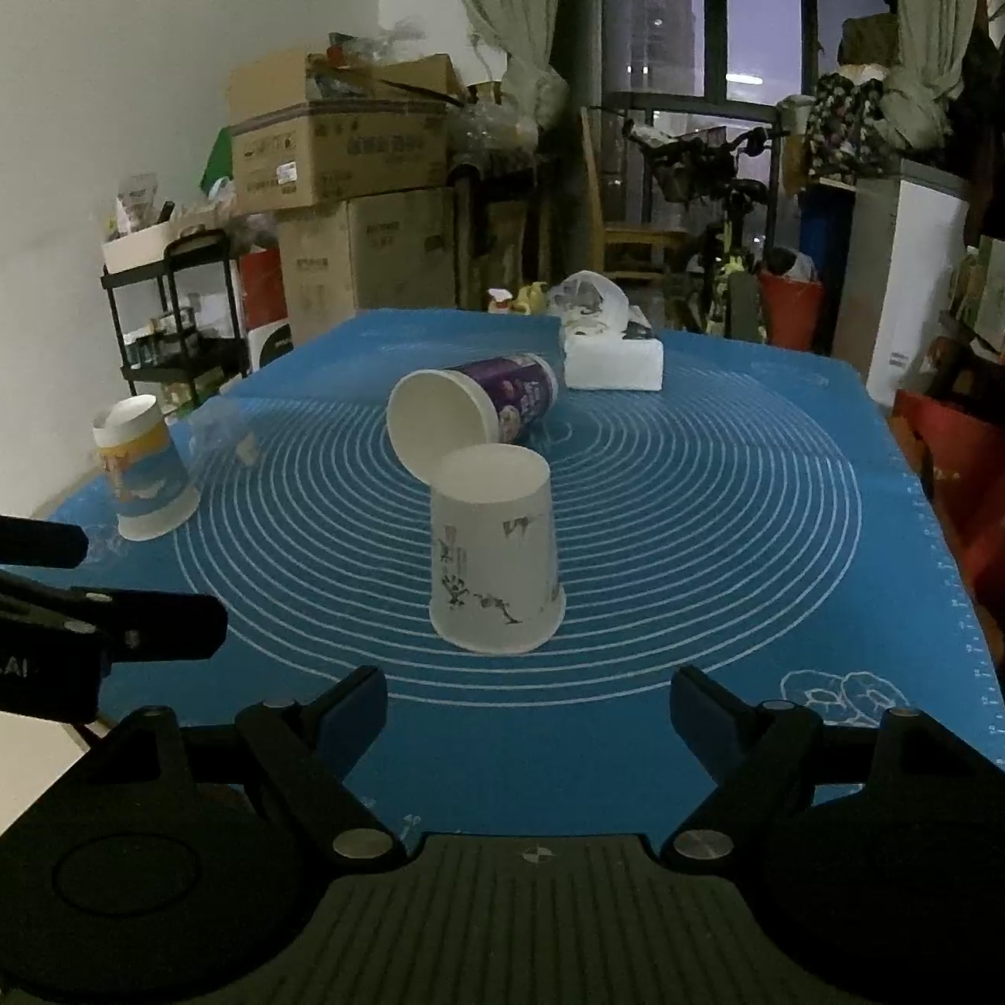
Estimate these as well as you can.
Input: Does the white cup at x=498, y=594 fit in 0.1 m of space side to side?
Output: yep
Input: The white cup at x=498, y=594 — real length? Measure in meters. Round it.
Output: ~0.09 m
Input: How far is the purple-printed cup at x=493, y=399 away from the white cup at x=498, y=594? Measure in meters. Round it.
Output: ~0.16 m
